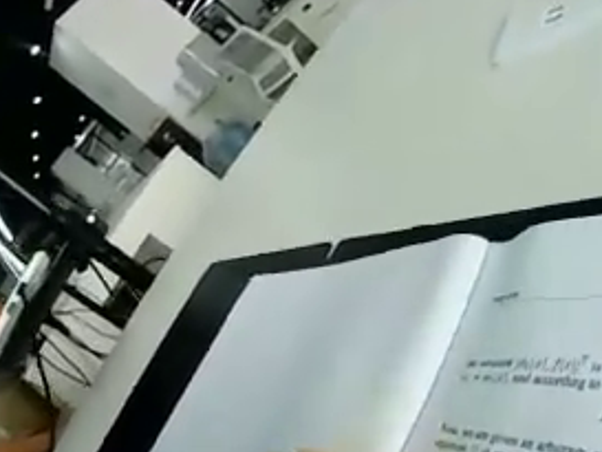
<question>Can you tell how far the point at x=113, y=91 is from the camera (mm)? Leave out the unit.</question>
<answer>4258</answer>
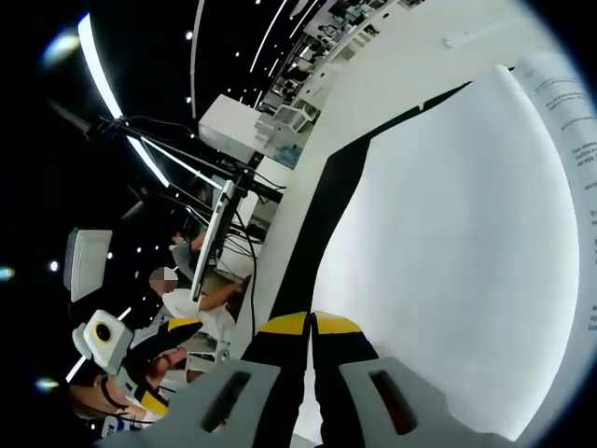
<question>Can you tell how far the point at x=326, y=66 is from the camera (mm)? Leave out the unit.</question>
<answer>1752</answer>
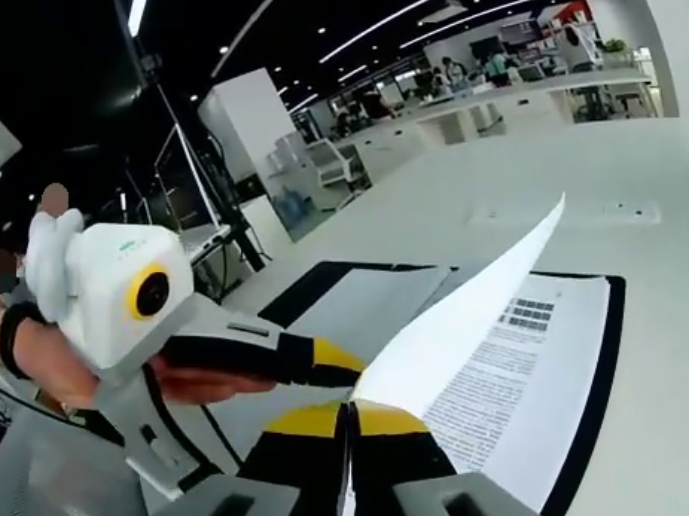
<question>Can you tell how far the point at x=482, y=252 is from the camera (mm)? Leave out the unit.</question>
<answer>373</answer>
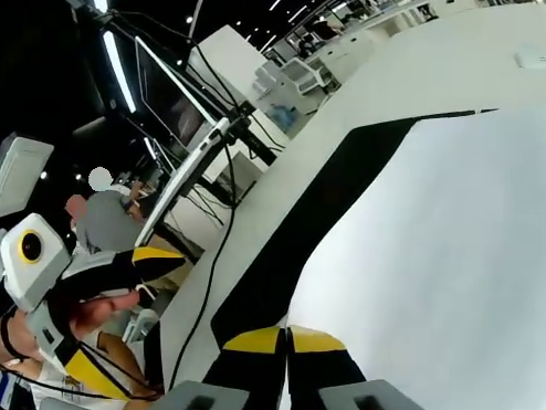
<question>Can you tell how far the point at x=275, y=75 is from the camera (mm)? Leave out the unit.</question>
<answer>3202</answer>
